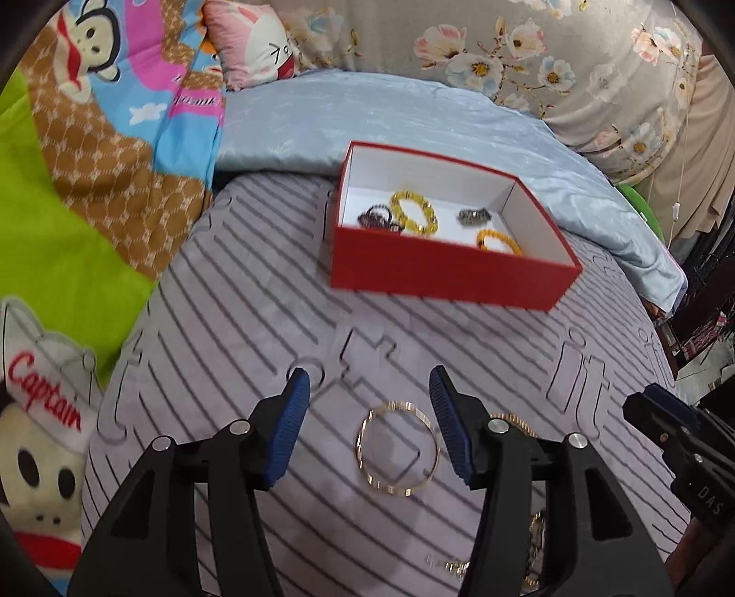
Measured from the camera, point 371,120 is 446 mm away.
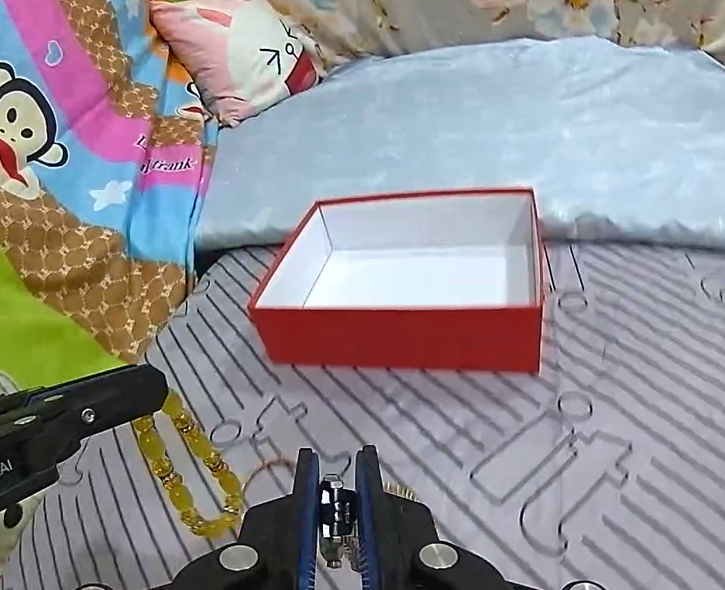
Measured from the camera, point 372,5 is 1058 mm away.
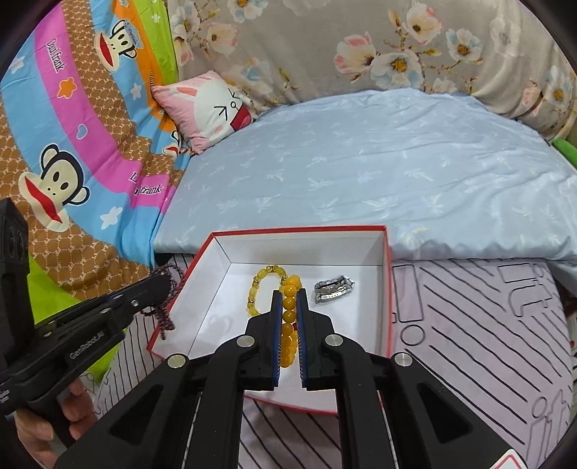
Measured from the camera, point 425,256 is 236 mm away.
